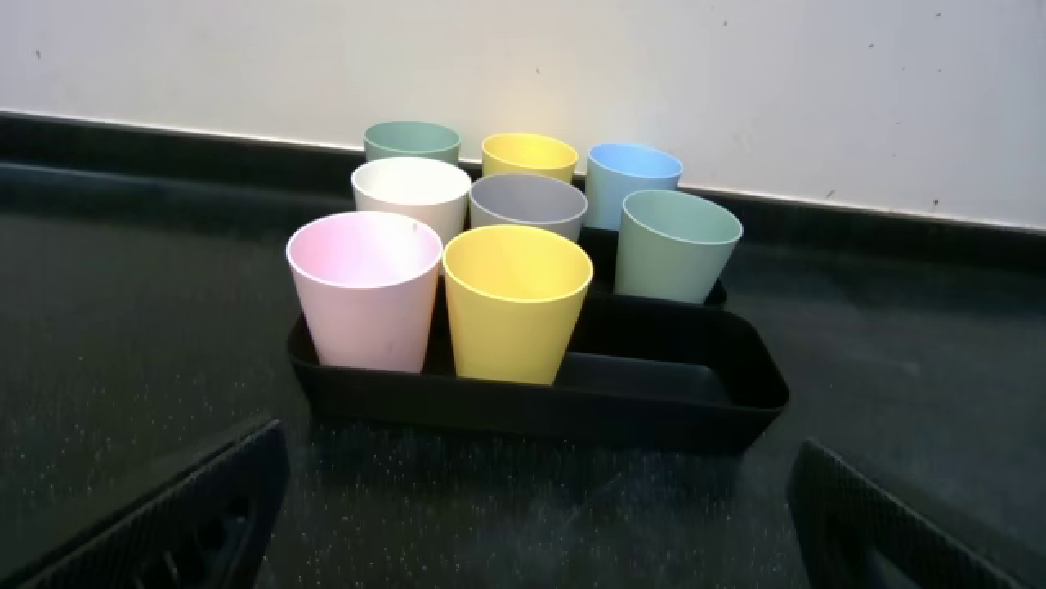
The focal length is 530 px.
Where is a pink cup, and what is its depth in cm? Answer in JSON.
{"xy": [365, 254], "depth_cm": 28.7}
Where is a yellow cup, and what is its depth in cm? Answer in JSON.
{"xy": [517, 269], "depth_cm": 29.4}
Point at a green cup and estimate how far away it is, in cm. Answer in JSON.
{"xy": [674, 244], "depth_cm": 31.0}
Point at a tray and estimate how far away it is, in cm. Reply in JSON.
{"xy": [670, 383], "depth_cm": 33.5}
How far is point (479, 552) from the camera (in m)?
0.230
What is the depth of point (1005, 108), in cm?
44.3
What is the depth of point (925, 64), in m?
0.425
